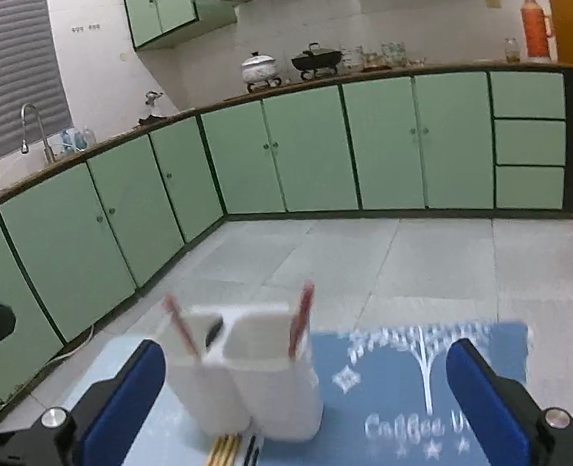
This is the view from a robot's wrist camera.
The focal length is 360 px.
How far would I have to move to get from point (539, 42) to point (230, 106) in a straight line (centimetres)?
Straight line: 173.0 cm.

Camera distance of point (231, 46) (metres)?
The depth is 2.389 m.

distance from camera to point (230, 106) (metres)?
I'd say 2.020 m.

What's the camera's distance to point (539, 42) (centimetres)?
Around 122.2 cm.

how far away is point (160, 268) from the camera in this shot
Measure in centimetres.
Around 188.7 cm.

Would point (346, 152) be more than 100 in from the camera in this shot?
no

